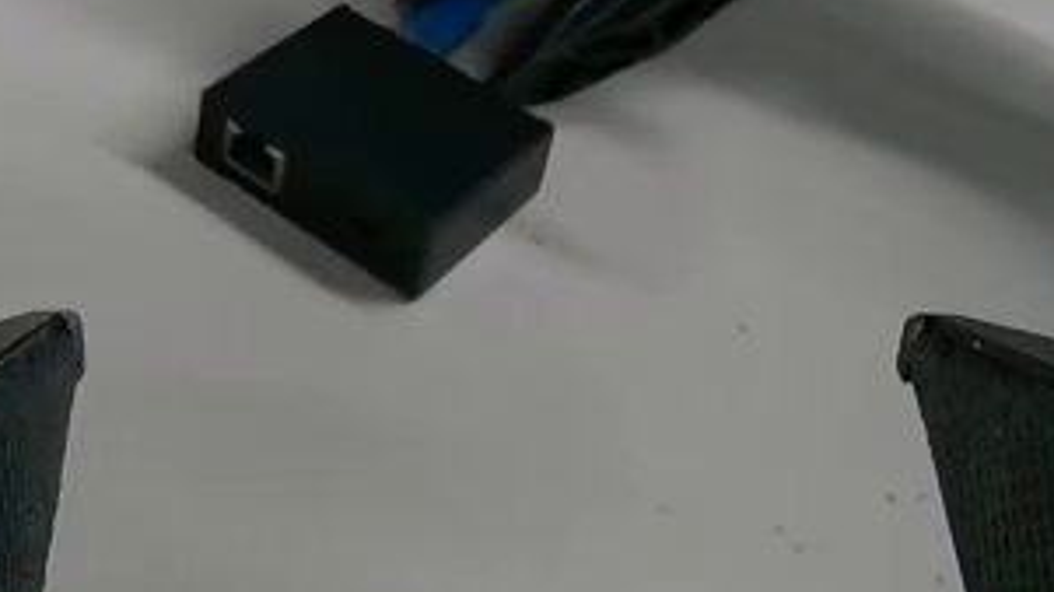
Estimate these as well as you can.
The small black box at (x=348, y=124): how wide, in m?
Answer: 0.056
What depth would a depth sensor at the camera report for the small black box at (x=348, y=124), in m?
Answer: 0.256
